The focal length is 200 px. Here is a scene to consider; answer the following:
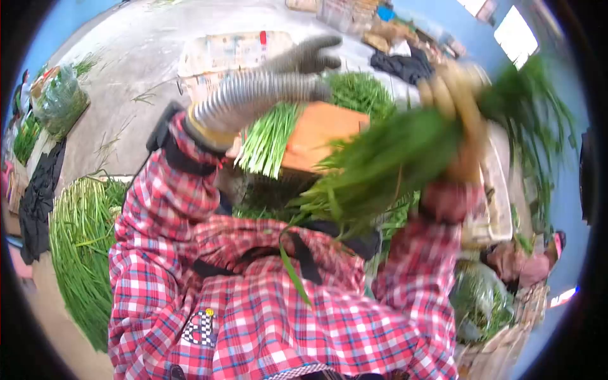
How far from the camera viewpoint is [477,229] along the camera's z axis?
61.6cm

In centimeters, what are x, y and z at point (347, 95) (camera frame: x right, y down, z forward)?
(31.1, -53.9, 114.2)

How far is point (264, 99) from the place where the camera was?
14.9cm

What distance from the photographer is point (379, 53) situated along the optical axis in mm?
1825

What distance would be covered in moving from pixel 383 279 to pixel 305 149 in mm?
518

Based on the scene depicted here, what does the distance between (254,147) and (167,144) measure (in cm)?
45.8

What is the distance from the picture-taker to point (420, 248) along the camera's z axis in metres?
0.219

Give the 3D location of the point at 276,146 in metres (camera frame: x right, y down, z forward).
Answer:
(-0.079, -0.112, 0.671)

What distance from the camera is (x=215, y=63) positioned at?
102.3 centimetres

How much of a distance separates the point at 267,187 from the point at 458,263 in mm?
1153

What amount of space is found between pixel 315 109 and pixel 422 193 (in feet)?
2.110

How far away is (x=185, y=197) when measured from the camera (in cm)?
19.4

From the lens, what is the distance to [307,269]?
12.37 inches

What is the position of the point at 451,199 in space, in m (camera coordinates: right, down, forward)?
(0.174, 0.023, 0.171)

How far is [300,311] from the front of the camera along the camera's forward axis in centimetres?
18.3

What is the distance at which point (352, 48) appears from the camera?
5.851ft
